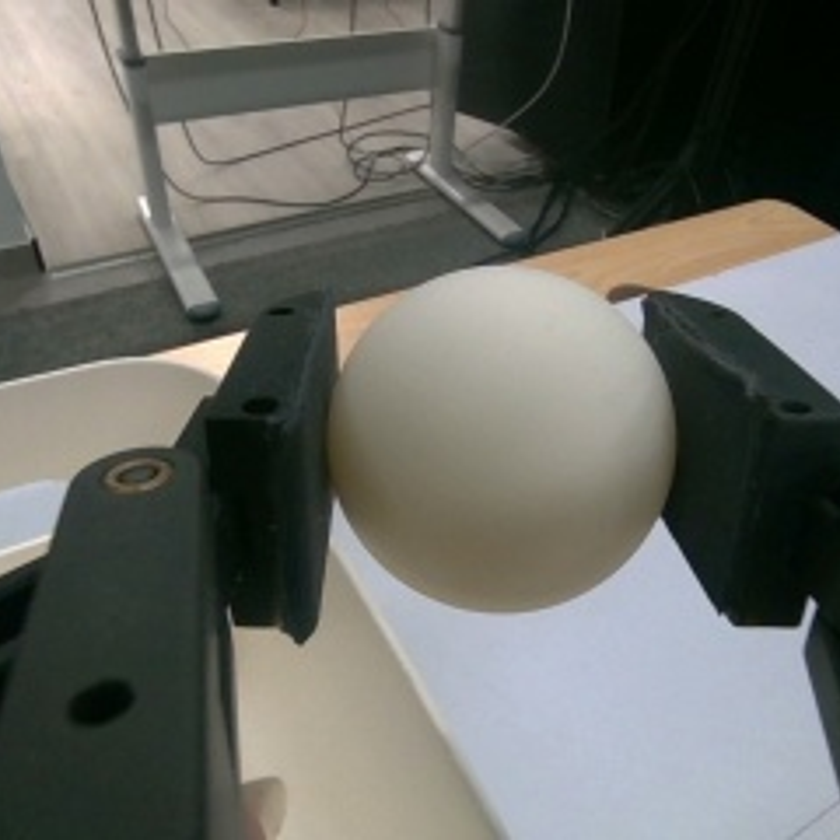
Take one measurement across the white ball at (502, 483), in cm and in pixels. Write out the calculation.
Real size ≈ 4.6 cm
Opposite edges: (502, 267), (502, 610)
Apparent size = 610 - 267 = 343 px
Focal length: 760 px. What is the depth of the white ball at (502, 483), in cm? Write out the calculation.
Depth = focal length · real size / apparent size = 760 · 4.6 / 343 = 10.2 cm
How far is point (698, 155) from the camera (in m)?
1.605
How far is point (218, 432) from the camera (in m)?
0.081
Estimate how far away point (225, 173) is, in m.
2.175
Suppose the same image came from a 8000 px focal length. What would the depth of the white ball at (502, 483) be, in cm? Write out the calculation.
Depth = focal length · real size / apparent size = 8000 · 4.6 / 343 = 107.3 cm
